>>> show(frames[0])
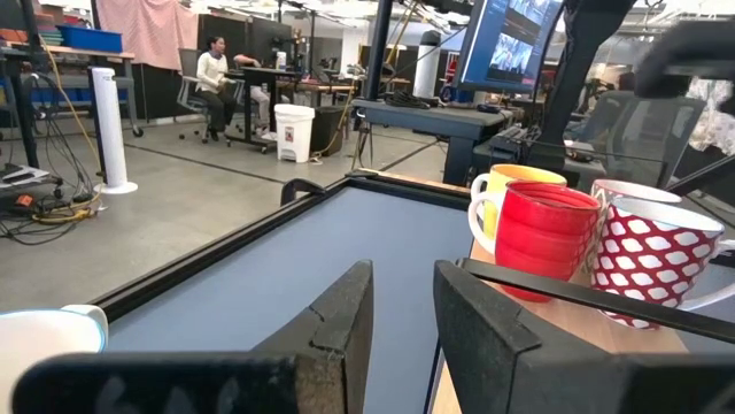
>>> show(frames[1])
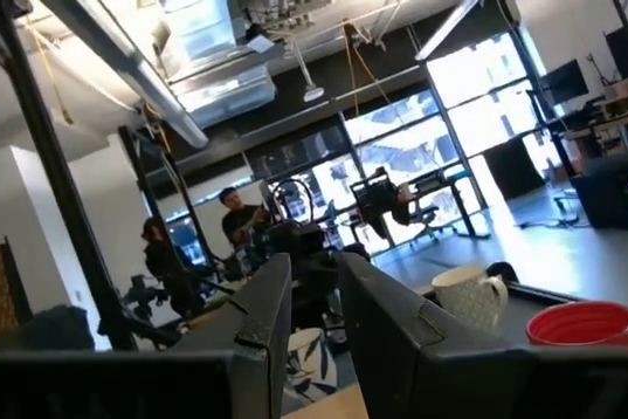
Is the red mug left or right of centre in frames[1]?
right

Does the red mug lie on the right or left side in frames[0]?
right

